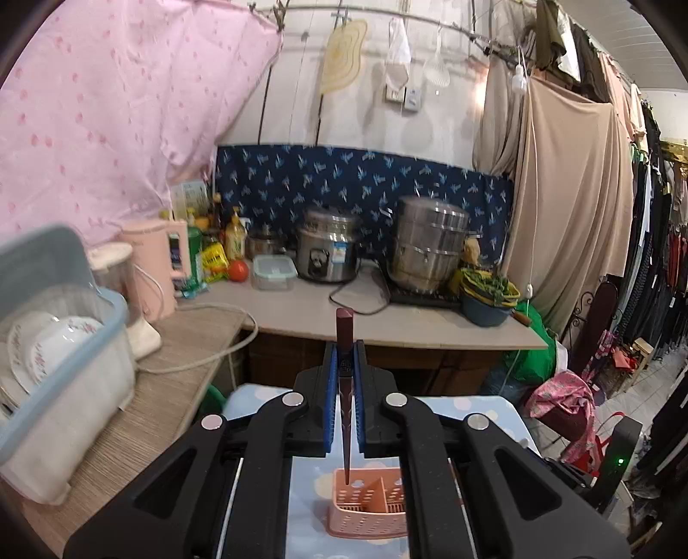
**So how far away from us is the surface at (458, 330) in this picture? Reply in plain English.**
About 32.0 inches from the camera.

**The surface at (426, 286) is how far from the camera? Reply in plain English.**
Roughly 36.1 inches from the viewpoint.

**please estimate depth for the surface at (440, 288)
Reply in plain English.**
It's 37.3 inches away.

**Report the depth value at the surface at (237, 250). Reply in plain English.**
I'd estimate 39.7 inches.

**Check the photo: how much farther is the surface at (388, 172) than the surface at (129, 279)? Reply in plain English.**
The surface at (388, 172) is farther by 24.5 inches.

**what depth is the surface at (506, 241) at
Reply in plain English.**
43.6 inches from the camera.

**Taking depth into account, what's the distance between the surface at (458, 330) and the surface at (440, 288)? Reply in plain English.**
That's roughly 7.6 inches.

